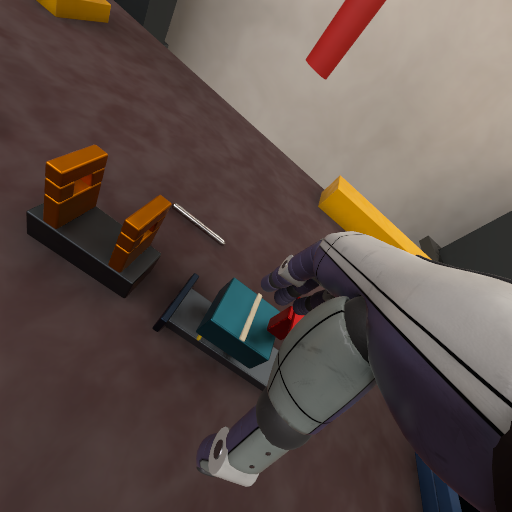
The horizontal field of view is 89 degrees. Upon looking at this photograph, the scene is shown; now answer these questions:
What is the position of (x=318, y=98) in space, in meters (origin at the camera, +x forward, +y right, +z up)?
(1.654, 0.402, 1.012)

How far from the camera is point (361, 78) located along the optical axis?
1530mm

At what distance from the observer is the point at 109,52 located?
1.640 ft

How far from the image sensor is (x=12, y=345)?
20.1 centimetres

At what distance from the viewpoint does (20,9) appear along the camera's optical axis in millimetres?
419

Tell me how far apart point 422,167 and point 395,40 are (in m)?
0.748

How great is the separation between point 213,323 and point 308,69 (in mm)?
1843

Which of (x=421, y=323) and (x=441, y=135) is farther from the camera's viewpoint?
(x=441, y=135)

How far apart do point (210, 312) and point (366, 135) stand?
184.6 centimetres

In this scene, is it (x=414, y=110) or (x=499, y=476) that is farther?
(x=414, y=110)

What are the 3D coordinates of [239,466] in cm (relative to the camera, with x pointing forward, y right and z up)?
(9.8, -0.6, -8.0)

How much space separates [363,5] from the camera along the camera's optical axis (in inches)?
17.85

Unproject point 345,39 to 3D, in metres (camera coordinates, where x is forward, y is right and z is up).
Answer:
(0.489, 0.170, 0.412)

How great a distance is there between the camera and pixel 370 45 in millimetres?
1433

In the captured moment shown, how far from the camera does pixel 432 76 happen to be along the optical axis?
1433 millimetres

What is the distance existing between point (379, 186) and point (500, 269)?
2.863 feet

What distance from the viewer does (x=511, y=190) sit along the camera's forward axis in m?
1.639

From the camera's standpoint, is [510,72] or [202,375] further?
[510,72]

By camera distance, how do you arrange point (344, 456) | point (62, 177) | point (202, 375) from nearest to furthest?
point (62, 177)
point (202, 375)
point (344, 456)

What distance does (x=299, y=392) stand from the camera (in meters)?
0.081

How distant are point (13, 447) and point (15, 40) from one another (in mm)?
523

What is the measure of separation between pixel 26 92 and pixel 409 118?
6.108 ft

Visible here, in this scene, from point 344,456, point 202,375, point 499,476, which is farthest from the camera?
point 344,456
